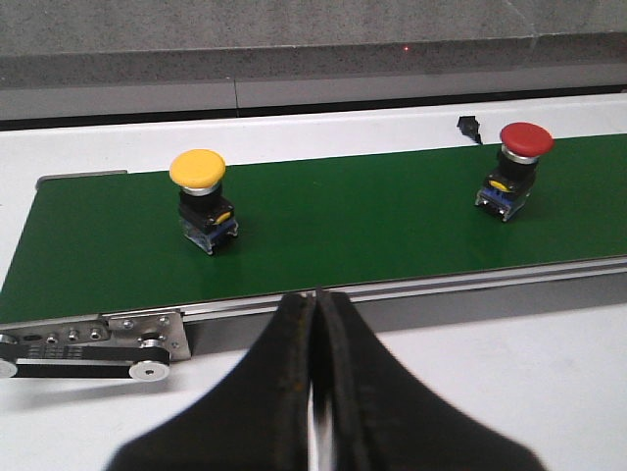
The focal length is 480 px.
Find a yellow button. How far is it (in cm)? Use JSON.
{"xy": [199, 167], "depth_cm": 32.1}
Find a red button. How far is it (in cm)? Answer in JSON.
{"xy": [527, 139], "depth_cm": 34.4}
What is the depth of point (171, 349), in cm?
37.0
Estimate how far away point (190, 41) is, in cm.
55.5
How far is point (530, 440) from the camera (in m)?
0.35
